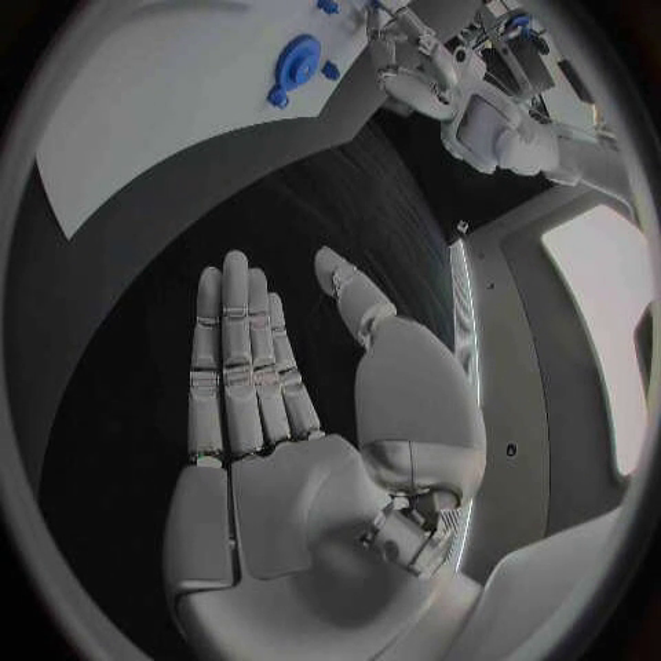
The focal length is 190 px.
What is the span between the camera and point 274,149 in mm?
274

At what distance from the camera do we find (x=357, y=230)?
1.059 m

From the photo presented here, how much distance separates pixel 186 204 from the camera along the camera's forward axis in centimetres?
18.5

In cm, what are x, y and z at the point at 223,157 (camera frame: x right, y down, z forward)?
(-13.4, -18.3, 18.4)

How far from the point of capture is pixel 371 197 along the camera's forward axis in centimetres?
124.2

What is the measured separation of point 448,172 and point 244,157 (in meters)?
2.837

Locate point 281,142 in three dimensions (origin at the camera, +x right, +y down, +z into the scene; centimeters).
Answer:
(-8.0, -27.7, 27.1)

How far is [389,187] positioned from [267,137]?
5.413 ft

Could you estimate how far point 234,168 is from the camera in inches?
8.83

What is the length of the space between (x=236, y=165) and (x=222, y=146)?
58 mm

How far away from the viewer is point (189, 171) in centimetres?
14.9

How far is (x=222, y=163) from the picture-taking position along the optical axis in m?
0.191

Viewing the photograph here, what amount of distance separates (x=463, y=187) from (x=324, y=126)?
2729 mm

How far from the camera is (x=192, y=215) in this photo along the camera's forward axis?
211mm

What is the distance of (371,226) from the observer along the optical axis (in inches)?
45.95

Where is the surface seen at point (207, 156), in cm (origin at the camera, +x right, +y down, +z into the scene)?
(-14.0, -16.5, 15.7)
